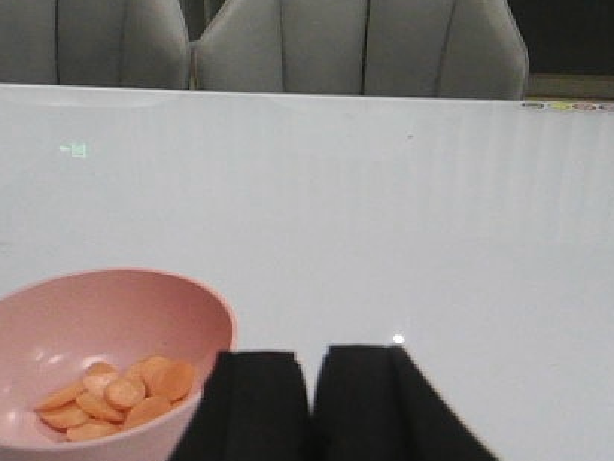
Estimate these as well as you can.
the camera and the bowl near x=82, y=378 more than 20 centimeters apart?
Yep.
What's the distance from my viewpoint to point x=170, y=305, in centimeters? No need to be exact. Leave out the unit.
39
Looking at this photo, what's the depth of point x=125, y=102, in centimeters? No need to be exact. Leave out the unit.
86
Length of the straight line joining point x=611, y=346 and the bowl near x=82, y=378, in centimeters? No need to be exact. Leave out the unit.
30
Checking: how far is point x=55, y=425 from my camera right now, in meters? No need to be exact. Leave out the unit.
0.36
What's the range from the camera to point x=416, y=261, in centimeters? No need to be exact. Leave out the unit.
53
